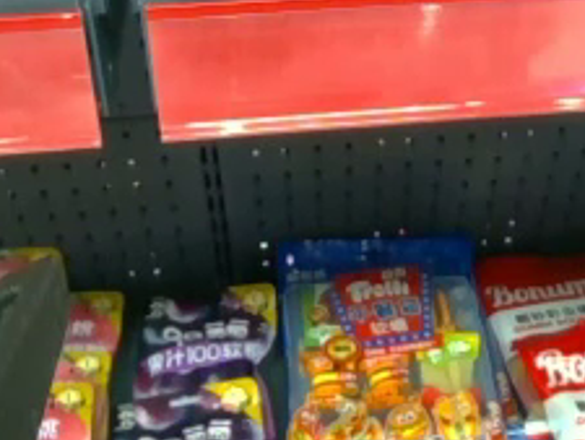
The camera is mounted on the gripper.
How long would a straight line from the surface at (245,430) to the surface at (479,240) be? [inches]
11.1 inches
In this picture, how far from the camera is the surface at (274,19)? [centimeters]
26.4 centimeters
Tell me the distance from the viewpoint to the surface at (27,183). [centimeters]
69.2 centimeters
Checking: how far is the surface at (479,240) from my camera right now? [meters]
0.762 meters
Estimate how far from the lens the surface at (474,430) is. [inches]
23.2 inches
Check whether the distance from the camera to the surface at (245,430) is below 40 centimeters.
no
